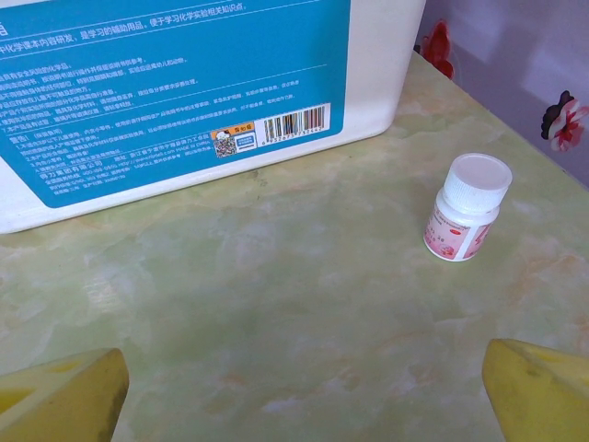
Is the distance from the camera to point 554,139 greater than the distance to point 288,89? Write 1 for yes and 0 for no.
Answer:
1
Need depth of point 215,352 from the camera. Use centimetres.
Answer:
16.2 centimetres
Does point 234,217 appear closer to the camera than point 375,404 in this picture? Write 1 for yes and 0 for no.
Answer:
0
Okay, point 422,18 versus point 170,85: which one's closer to the camera?
Answer:
point 170,85
